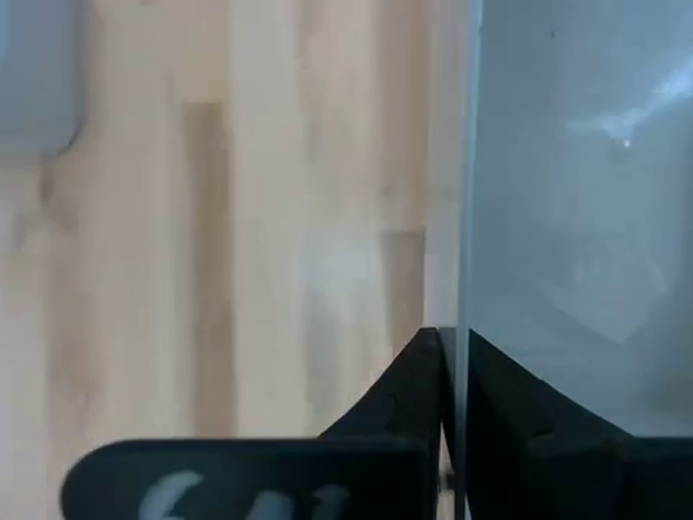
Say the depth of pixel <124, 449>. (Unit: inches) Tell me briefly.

It's roughly 1.5 in from the lens.

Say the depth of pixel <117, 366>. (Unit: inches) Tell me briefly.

It's roughly 12.5 in from the lens.

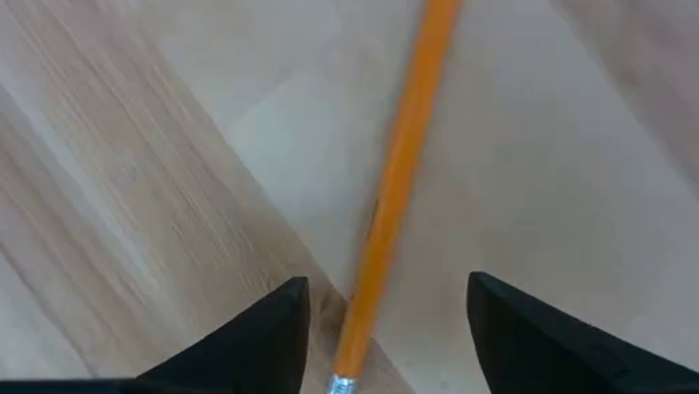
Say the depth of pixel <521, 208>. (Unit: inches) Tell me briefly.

It's roughly 4.6 in from the lens.

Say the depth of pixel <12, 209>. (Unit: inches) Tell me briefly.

It's roughly 5.3 in from the lens.

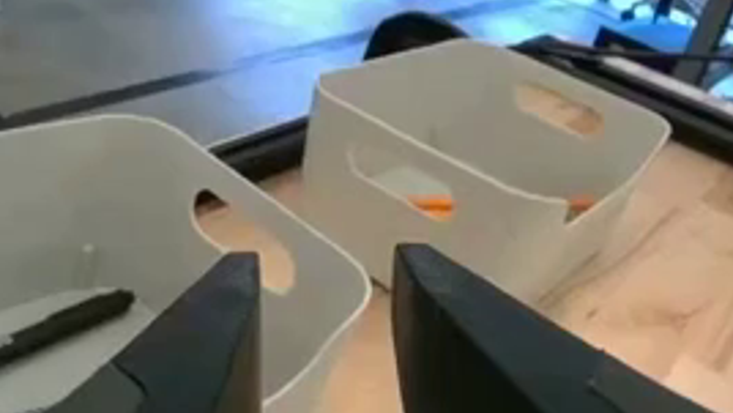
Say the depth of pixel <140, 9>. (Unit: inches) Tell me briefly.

It's roughly 122.3 in from the lens.

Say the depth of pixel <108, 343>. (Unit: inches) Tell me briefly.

It's roughly 13.7 in from the lens.

